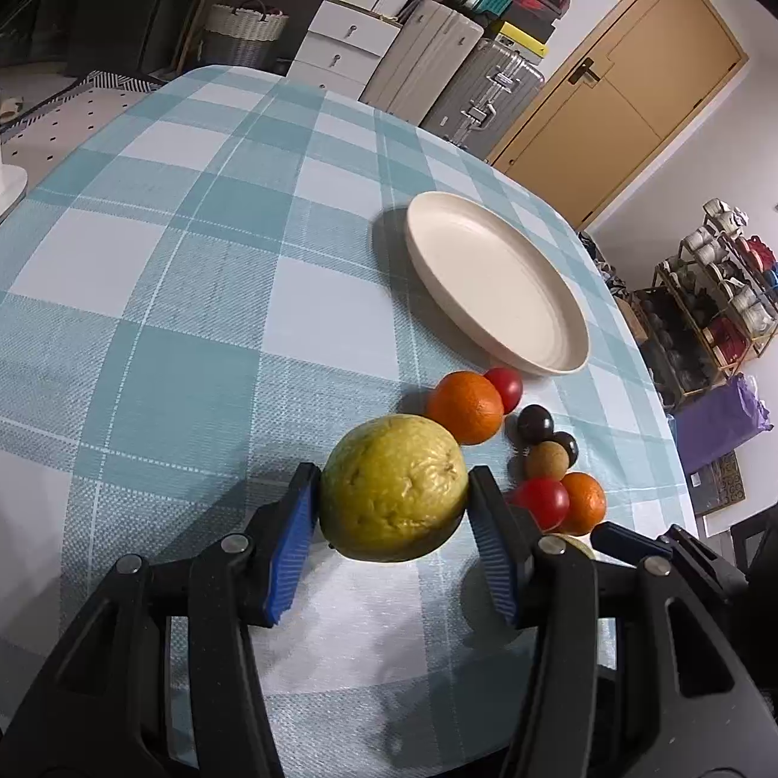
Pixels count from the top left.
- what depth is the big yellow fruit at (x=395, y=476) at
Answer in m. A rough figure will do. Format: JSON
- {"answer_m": 0.10}
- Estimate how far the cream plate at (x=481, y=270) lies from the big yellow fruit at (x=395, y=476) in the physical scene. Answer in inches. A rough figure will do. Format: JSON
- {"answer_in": 10}
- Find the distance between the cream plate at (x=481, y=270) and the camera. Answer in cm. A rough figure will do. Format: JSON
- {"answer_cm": 31}
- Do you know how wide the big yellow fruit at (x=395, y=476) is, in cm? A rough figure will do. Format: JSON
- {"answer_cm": 4}
